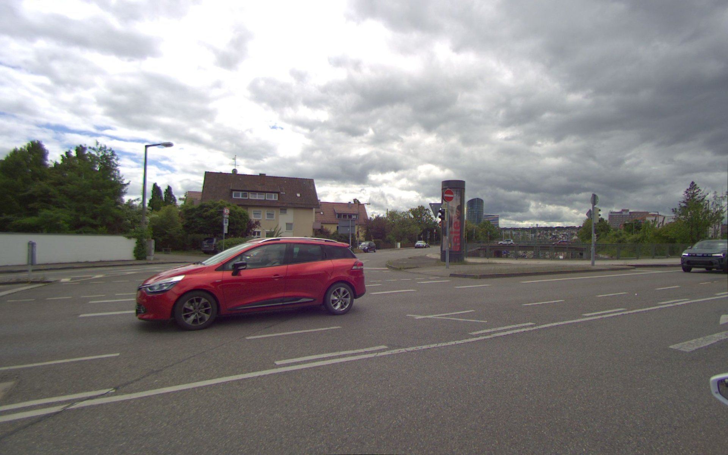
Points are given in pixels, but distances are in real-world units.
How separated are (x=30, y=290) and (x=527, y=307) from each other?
12.8 metres

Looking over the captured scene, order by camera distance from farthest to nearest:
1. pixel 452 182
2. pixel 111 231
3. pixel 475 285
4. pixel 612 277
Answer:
pixel 111 231, pixel 452 182, pixel 612 277, pixel 475 285

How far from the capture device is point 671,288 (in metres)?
11.1

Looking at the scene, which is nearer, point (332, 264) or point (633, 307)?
point (332, 264)

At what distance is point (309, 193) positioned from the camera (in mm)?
57498

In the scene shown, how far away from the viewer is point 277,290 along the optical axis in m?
6.75

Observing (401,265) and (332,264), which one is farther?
(401,265)

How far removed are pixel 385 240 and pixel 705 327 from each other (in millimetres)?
70723

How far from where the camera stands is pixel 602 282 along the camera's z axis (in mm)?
12711

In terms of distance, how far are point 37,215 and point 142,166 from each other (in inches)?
255

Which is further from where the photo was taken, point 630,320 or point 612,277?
point 612,277

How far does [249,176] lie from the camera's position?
5728 centimetres

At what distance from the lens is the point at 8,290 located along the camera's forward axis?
397 inches

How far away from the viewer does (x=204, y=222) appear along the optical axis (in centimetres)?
3472

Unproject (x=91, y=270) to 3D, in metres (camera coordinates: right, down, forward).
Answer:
(-12.14, 1.71, 16.50)

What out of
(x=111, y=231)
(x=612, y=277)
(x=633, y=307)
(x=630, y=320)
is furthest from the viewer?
(x=111, y=231)

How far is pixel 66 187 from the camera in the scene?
2434cm

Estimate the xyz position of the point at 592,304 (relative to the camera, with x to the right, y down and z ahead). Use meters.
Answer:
(5.01, 1.58, 8.29)

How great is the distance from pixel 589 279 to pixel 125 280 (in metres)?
16.4

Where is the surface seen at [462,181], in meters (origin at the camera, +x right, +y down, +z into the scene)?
(5.78, -2.88, 22.69)

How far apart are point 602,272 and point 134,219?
92.2 ft

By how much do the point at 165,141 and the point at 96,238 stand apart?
7215 millimetres

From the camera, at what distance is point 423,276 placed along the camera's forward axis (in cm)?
1459
